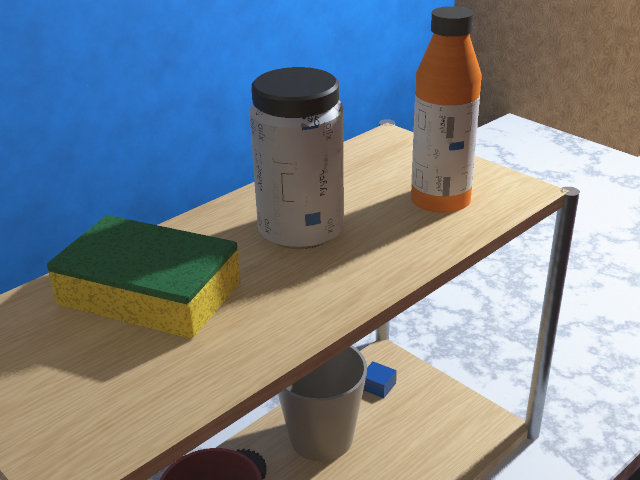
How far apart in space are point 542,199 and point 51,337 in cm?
39.1

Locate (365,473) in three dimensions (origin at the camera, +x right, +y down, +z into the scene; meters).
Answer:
(0.043, 0.219, 0.767)

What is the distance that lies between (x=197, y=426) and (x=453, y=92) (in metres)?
0.303

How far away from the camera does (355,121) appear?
1.441 metres

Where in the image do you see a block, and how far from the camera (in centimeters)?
[379, 379], 85.0 centimeters

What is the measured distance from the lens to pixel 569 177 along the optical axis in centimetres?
128.3

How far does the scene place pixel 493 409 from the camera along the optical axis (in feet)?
2.739

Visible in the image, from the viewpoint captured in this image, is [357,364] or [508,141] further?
[508,141]

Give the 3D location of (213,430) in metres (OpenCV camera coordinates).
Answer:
(-0.060, 0.108, 0.462)

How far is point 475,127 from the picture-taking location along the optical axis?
2.041 ft

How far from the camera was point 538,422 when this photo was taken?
31.58 inches

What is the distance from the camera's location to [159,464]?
44.0cm

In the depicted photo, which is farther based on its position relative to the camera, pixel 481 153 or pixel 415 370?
pixel 481 153

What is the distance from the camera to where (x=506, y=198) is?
665 mm

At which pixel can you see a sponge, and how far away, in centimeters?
[146, 275], 52.1 centimeters

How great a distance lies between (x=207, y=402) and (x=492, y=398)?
472mm

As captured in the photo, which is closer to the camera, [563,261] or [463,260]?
[463,260]

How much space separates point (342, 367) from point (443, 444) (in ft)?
0.405

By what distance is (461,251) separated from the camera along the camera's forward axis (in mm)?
600
